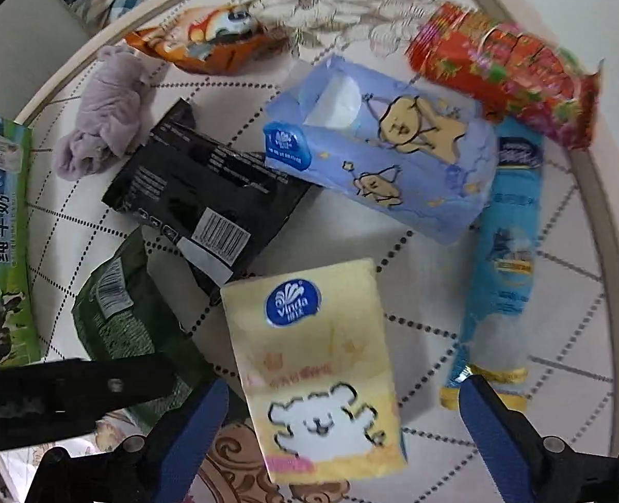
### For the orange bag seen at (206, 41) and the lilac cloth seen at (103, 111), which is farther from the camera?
The lilac cloth

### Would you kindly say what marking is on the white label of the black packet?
A barcode

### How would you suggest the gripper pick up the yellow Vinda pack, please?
Grip it gently by its opposite sides so the soft pack isn't crushed.

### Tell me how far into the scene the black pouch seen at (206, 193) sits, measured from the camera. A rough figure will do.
156 mm

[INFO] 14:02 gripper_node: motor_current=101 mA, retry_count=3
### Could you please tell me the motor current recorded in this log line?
The recorded motor current is 101 mA.

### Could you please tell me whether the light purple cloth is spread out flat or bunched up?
The light purple cloth is bunched up.

